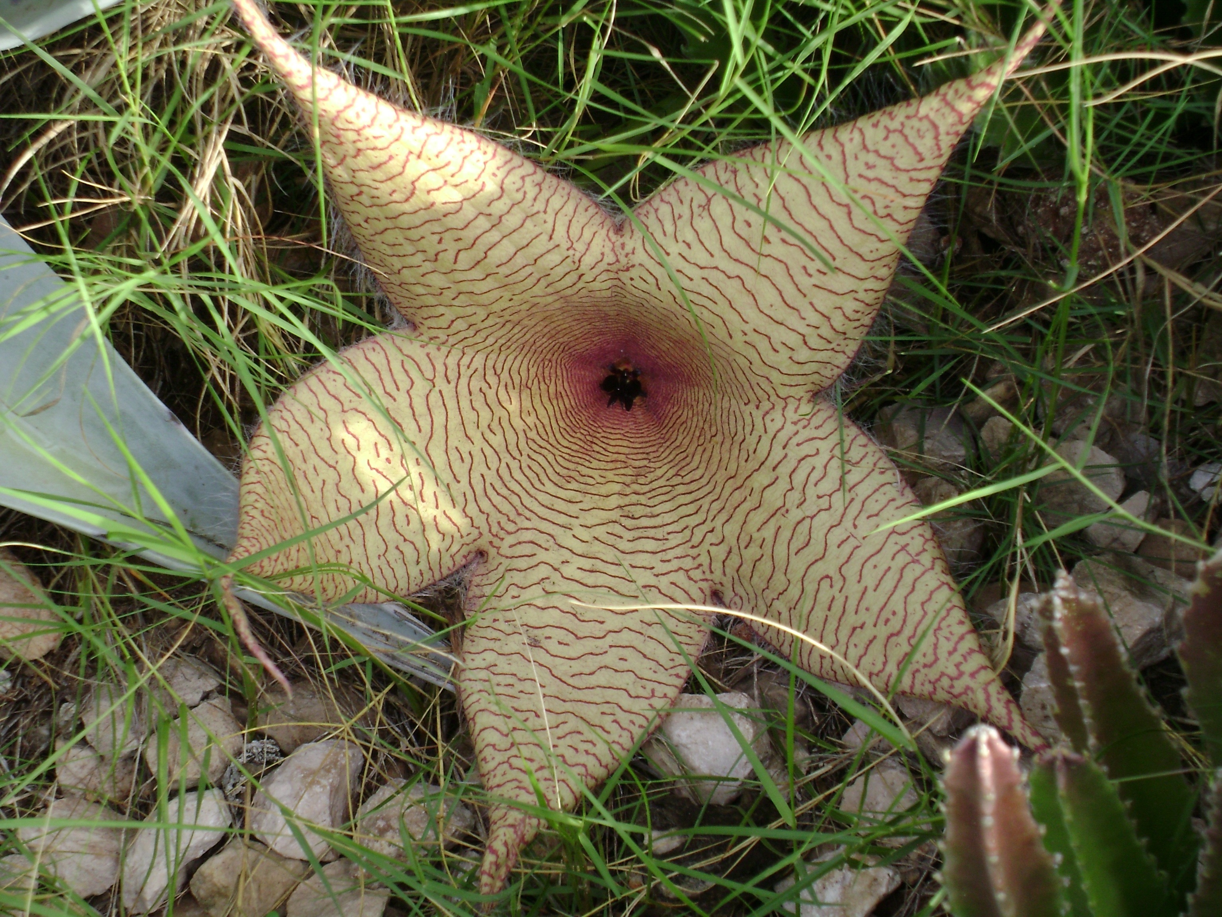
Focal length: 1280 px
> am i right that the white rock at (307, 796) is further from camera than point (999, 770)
yes
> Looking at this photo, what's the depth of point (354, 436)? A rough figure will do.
about 31 cm
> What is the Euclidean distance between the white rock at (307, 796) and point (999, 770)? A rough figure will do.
about 19 cm
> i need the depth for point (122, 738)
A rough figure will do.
about 34 cm
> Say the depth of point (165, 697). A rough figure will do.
about 35 cm
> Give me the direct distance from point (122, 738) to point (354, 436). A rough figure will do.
about 11 cm
